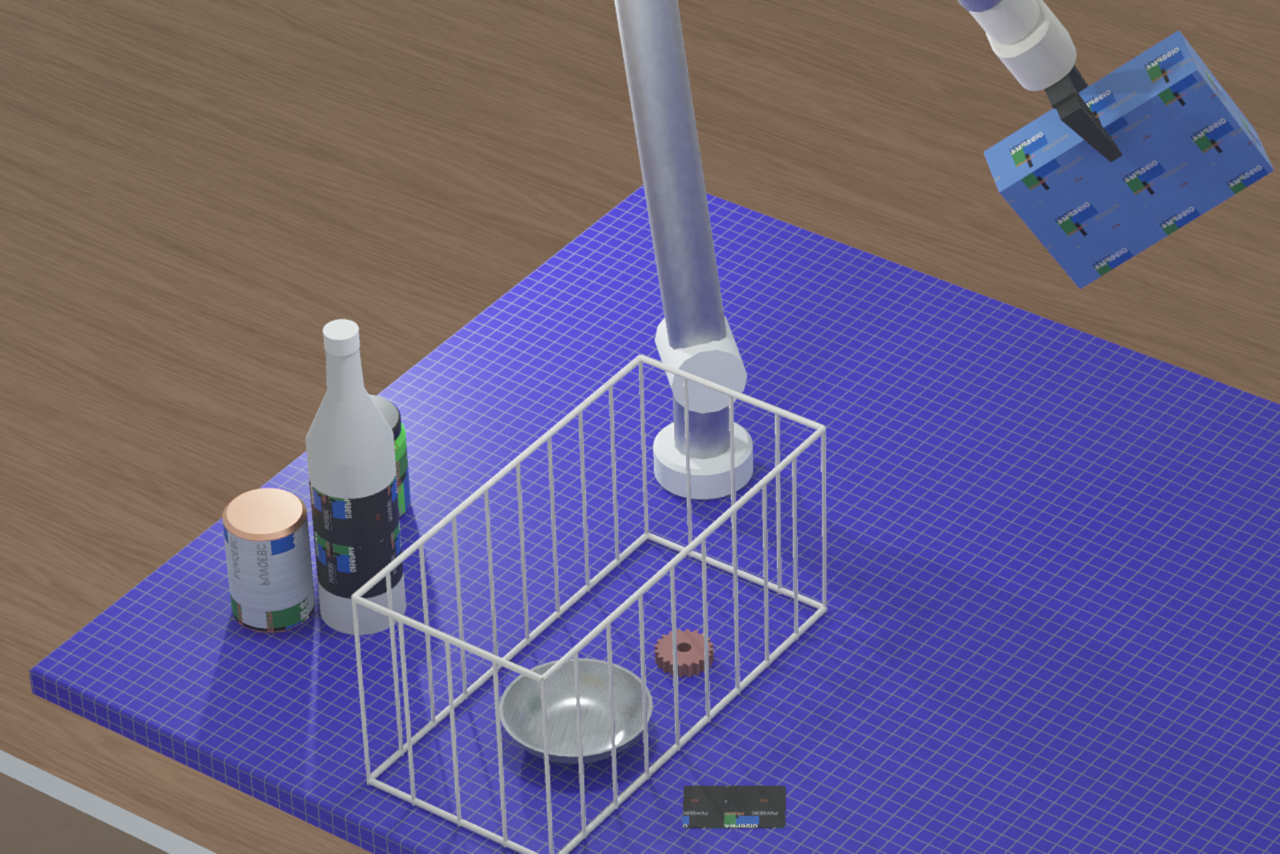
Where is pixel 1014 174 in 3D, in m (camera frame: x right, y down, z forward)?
(0.332, -0.224, 4.203)

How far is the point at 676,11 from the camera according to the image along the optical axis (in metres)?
4.04

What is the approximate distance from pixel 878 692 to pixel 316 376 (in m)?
1.86

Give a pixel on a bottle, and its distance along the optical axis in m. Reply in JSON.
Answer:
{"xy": [353, 492], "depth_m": 4.076}

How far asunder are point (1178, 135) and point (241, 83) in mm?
2414

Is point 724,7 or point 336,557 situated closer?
point 336,557

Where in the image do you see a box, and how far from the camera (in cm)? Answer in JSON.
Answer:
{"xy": [1153, 173], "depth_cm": 422.1}

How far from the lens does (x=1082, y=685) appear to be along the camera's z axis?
4.08 m

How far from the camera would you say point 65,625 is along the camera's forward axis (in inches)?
214.20

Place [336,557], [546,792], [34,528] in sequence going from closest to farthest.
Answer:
[546,792] < [336,557] < [34,528]

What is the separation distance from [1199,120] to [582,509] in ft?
2.12

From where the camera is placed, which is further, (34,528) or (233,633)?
(34,528)

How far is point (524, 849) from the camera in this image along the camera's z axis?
12.869ft

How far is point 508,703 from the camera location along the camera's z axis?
404.7cm

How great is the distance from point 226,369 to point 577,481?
5.158 feet

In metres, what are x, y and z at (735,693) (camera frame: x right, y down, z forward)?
(0.082, 0.229, 4.080)

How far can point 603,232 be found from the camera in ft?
15.32

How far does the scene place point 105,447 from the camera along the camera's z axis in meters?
5.72

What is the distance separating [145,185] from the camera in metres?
6.18
